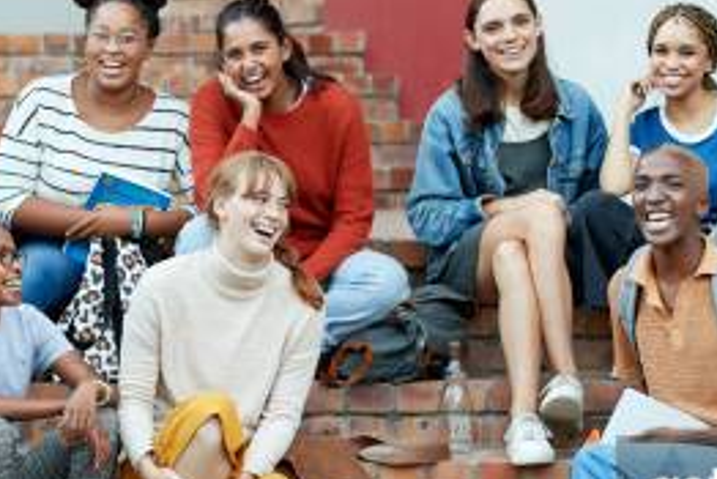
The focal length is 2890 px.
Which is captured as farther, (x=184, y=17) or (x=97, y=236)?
(x=184, y=17)

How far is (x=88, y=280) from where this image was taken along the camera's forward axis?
24.9 ft

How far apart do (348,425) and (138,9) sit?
1.32 metres

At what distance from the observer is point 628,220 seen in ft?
24.1

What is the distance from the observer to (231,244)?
23.0 ft

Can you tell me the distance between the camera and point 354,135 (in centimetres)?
774

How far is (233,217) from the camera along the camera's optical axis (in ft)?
22.9

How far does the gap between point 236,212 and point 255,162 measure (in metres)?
0.15

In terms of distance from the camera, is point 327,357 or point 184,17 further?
point 184,17

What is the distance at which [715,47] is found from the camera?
758cm

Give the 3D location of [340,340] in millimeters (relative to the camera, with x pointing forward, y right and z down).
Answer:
(7494, -46, 263)

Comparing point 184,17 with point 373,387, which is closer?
point 373,387

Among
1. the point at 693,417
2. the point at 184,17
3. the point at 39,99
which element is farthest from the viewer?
the point at 184,17

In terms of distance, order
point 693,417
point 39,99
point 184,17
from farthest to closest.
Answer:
point 184,17, point 39,99, point 693,417

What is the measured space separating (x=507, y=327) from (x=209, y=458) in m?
0.88

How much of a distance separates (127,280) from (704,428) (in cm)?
173

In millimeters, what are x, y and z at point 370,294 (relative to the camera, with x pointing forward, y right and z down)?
(7460, 32, 141)

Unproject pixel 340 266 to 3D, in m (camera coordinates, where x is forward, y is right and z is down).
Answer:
(7.55, -0.05, 0.07)

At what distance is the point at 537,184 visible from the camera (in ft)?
25.1

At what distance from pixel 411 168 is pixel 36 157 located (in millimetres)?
2147

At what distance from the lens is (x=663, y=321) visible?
22.3 feet

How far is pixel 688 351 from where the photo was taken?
674 centimetres

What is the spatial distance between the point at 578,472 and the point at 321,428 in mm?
1135
